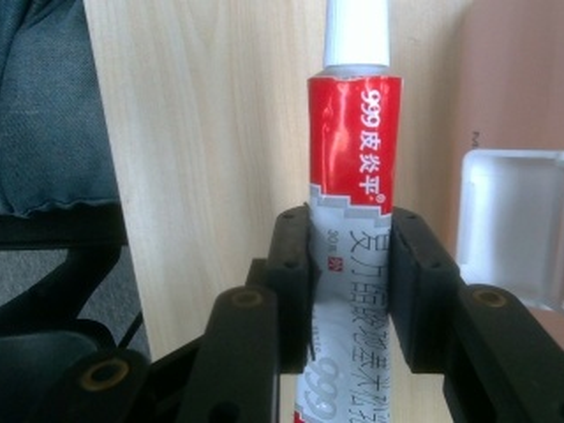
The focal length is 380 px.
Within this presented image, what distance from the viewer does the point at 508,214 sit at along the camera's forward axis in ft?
0.361

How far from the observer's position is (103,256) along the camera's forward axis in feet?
1.532

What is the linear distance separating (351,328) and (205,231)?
16.2cm

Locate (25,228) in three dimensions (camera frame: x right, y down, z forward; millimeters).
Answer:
(-247, 16, 388)

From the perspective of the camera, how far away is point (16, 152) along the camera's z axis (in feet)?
0.936

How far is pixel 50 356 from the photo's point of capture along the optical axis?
239 millimetres

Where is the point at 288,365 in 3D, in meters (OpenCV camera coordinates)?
(0.001, 0.029, 0.073)

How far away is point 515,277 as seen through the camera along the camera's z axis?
11.2 centimetres

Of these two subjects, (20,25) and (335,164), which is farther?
(20,25)

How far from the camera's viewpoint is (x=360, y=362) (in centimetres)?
8.2

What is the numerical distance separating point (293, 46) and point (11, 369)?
249 mm

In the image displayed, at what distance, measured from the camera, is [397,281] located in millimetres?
76

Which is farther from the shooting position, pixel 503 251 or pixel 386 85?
pixel 503 251

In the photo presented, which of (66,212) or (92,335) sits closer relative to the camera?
(92,335)

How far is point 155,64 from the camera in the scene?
210 mm

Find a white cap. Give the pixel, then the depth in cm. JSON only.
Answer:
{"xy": [356, 32], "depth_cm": 6.5}

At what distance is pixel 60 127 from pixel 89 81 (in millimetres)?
40

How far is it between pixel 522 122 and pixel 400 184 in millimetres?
88
